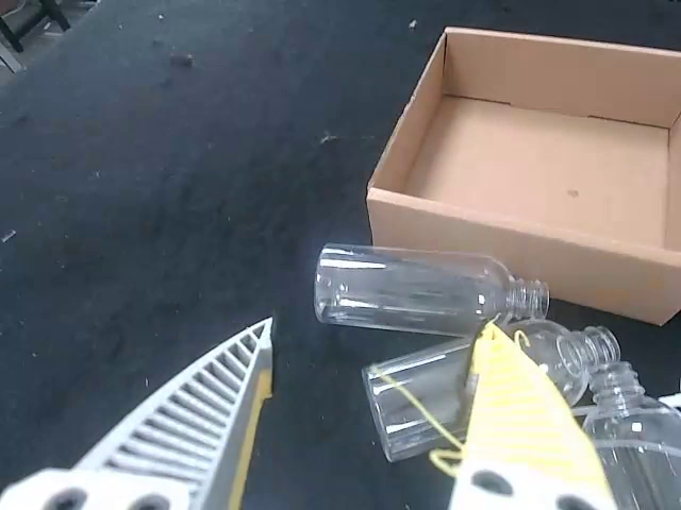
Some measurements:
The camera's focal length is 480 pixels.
Measured from the camera, the closer of pixel (x=130, y=177) and pixel (x=448, y=475) is pixel (x=448, y=475).
In this image, the depth of pixel (x=637, y=129) is roughly 31.3cm.
Between pixel (x=613, y=388) and pixel (x=542, y=282), the more distant from the lens is pixel (x=542, y=282).
Pixel (x=577, y=248) has a depth from the camera of 22.3cm.
Judging by eye, pixel (x=611, y=35) is 37.9cm from the camera.
